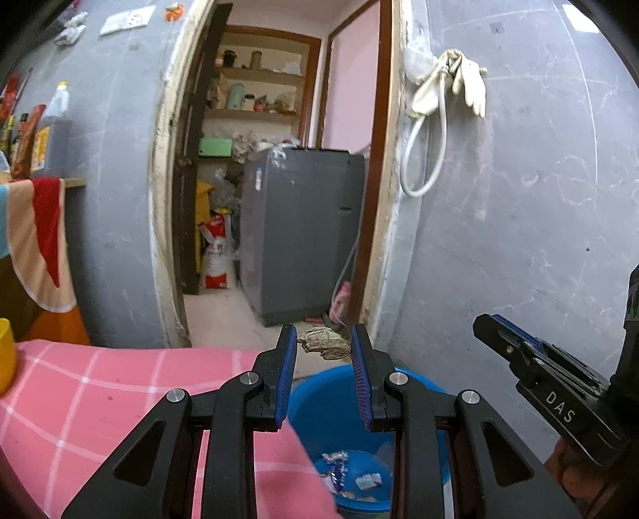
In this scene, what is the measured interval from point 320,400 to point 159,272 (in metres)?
0.516

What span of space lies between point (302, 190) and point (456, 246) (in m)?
0.656

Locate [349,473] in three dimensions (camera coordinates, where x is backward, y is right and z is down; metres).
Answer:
(-0.392, 0.062, 0.444)

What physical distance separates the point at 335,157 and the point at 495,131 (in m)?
0.702

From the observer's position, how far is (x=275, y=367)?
0.088 meters

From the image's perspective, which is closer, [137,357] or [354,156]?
[137,357]

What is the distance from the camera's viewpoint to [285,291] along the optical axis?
3.741 ft

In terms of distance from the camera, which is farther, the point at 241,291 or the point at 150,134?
the point at 241,291

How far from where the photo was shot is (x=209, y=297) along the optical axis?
137.7cm

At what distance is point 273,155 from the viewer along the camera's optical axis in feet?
2.940

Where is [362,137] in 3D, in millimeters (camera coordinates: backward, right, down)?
(-1133, 218, -683)

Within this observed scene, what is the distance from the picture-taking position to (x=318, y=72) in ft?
4.869

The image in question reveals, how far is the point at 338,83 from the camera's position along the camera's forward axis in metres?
1.316

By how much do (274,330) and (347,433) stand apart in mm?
787

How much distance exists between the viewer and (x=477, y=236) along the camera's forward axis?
1.959 feet

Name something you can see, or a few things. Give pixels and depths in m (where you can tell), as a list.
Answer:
- pink checked cloth (100,399)
- grey wall (519,240): 0.471 m
- blue bucket (320,395): 0.365 m
- yellow cup (6,355)
- grey washing machine (304,232): 1.077 m

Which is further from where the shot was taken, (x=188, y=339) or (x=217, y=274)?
(x=217, y=274)

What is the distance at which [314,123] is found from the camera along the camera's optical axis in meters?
1.625
